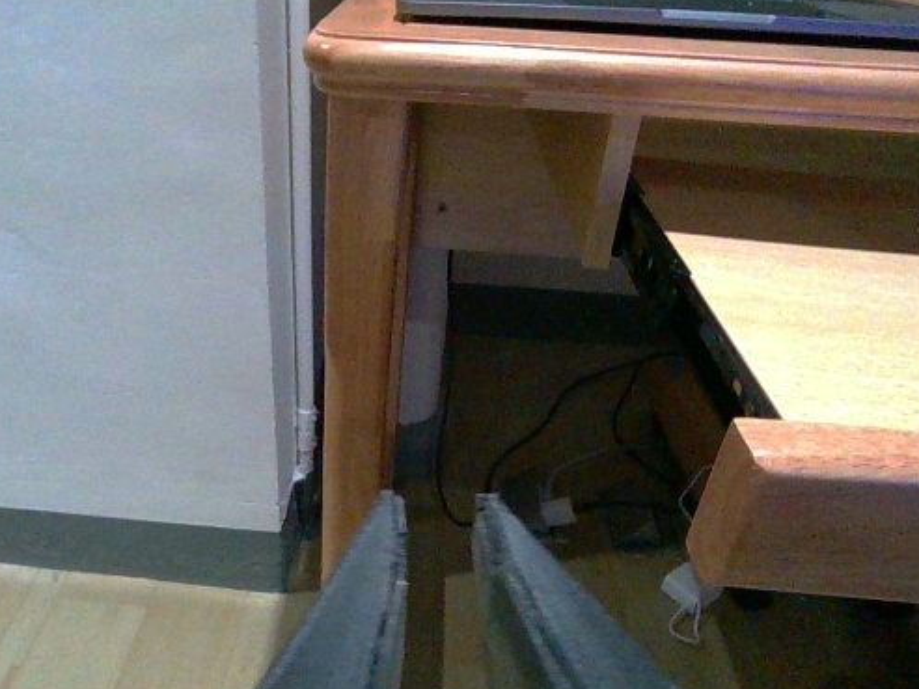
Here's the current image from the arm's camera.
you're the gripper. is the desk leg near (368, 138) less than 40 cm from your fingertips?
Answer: Yes.
